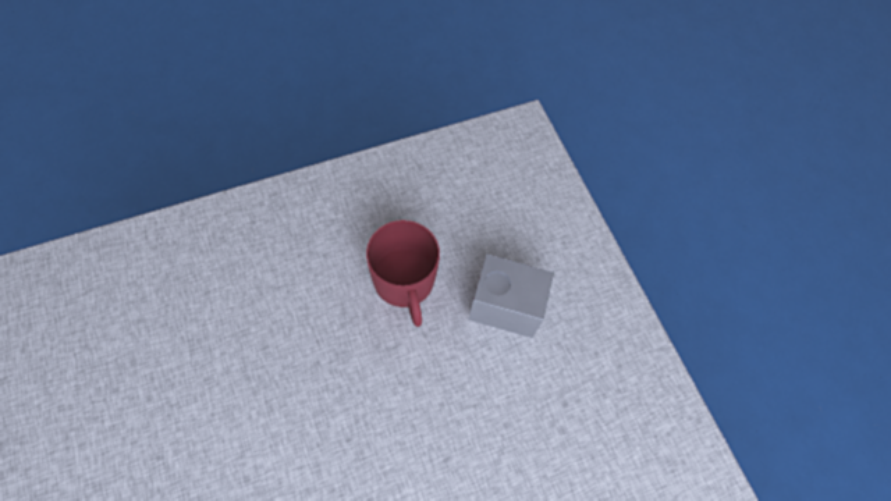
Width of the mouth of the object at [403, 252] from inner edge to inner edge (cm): 7.7
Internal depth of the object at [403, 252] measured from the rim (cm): 6.8
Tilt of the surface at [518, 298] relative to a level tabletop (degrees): 0
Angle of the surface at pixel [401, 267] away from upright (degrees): 90
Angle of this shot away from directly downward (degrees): 25
